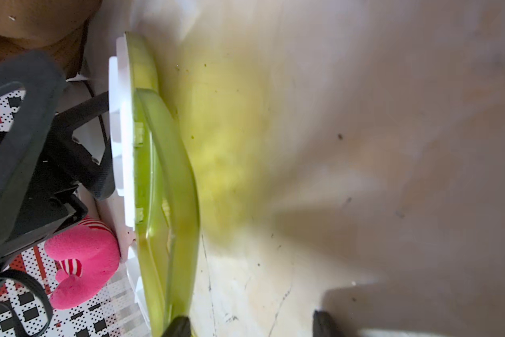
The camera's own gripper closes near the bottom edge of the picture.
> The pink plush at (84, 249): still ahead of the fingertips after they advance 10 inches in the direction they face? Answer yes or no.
No
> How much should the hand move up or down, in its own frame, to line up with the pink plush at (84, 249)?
Down 4.9 inches
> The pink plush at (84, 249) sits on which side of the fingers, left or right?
left
